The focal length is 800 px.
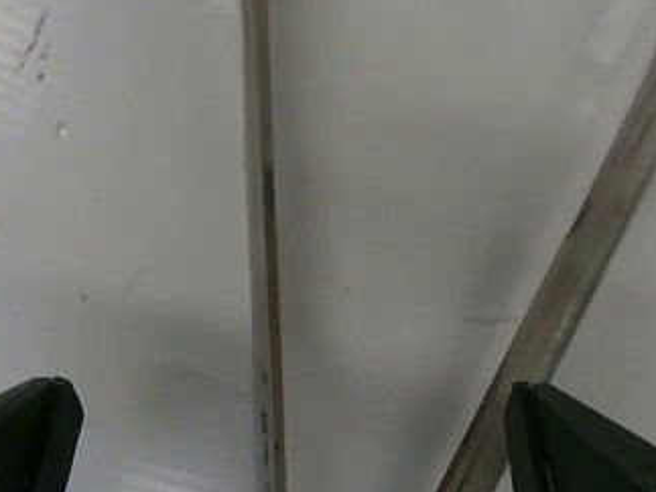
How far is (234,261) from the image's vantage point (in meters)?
0.18

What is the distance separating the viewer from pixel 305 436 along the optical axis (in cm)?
19.3

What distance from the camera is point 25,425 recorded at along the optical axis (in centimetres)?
13.1

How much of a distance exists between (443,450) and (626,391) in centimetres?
5.2

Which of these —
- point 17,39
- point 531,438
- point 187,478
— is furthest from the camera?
point 187,478

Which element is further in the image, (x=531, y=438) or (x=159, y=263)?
(x=159, y=263)

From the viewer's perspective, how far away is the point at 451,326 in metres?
0.20

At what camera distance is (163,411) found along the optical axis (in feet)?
0.61

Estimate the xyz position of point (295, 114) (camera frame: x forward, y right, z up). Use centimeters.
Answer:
(18.0, -0.7, 2.9)

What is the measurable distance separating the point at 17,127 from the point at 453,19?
9.9cm

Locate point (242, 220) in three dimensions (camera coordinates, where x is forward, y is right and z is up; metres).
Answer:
(0.182, -0.019, 0.006)

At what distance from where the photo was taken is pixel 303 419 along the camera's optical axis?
0.19m

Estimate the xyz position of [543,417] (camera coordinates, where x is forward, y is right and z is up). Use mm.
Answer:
(135, 37, -29)

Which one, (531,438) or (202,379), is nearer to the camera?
(531,438)

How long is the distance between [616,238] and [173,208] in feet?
0.36

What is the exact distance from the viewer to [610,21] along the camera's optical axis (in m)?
0.19

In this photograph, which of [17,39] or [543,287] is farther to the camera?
[543,287]

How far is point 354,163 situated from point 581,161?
5.7cm

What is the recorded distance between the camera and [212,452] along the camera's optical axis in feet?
0.62

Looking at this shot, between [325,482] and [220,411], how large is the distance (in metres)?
0.03

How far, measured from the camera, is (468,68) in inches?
7.35

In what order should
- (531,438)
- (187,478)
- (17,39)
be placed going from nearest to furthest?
(531,438), (17,39), (187,478)

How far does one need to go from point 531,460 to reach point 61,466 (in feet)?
0.29
